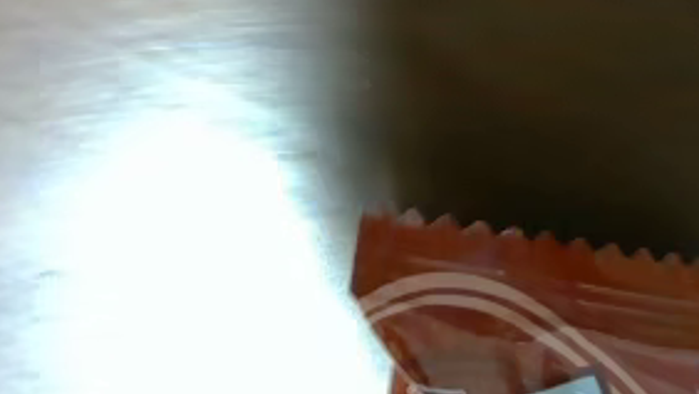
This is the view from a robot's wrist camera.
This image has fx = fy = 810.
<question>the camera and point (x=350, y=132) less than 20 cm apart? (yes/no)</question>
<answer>yes</answer>
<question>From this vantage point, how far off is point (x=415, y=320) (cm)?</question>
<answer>9</answer>
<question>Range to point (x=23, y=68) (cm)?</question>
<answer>10</answer>
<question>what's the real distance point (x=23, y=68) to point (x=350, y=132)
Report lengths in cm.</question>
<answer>4</answer>
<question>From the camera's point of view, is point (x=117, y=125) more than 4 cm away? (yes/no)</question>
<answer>yes</answer>
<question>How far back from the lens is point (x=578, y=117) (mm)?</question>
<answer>95</answer>
